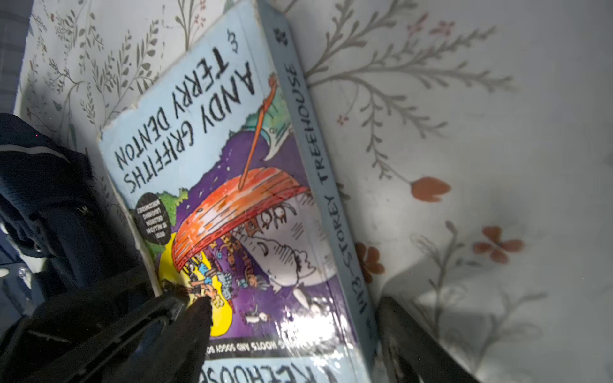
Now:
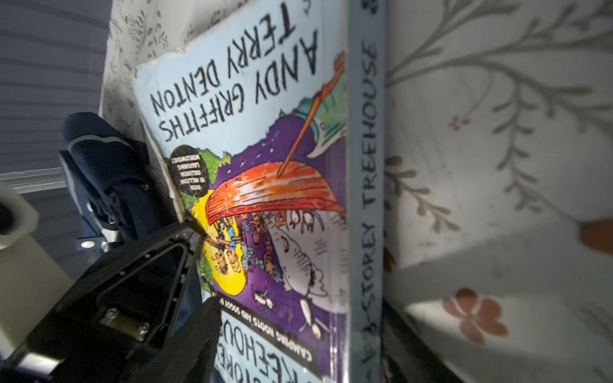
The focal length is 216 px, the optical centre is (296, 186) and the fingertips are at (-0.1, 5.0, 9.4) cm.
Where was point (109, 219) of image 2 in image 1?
[36, 246]
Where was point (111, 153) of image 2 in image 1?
[39, 167]
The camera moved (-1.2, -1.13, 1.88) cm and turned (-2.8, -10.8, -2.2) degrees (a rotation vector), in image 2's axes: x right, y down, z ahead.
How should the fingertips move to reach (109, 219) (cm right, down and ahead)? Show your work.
Same point in image 1: (36, 246)
Lens distortion: small
Without the rotation = (36, 246) rotated by (2.8, 10.8, 2.2) degrees = (118, 218)
Parallax in x = 118 - 109 = 9 px, too small to triangulate
Depth by eye ≈ 23.3 cm
Right of the camera ≈ -20.1 cm
Down from the camera ≈ 3.4 cm
Offset = (right, down, depth) - fingertips = (-20.1, 3.4, 23.3) - (-0.1, 5.0, 9.4) = (-20.0, -1.6, 13.9) cm
Between the fingers? no
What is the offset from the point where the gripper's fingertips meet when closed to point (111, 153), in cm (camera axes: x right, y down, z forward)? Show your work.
Same point in image 1: (39, 167)
Lens distortion: small
Without the rotation = (39, 167) rotated by (2.8, 10.8, 2.2) degrees = (120, 153)
Parallax in x = 120 - 111 = 9 px, too small to triangulate
Depth by eye ≈ 23.7 cm
Right of the camera ≈ -20.3 cm
Down from the camera ≈ -3.4 cm
Offset = (right, down, depth) - fingertips = (-20.3, -3.4, 23.7) - (-0.1, 5.0, 9.4) = (-20.2, -8.4, 14.3) cm
Between the fingers? no
